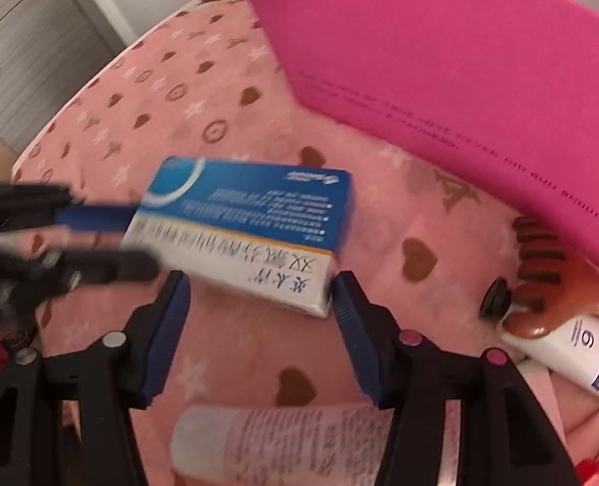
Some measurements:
[request] Where along the depth axis is pixel [405, 223], counting from the camera? (in millimeters)
[reply] 131
[request] How much further from the lens than pixel [13, 206] is pixel [95, 300]? (in millimeters)
[reply] 34
[request] Compare pixel [483, 236] with pixel [399, 42]: which one is closer to the camera?
[reply] pixel [399, 42]
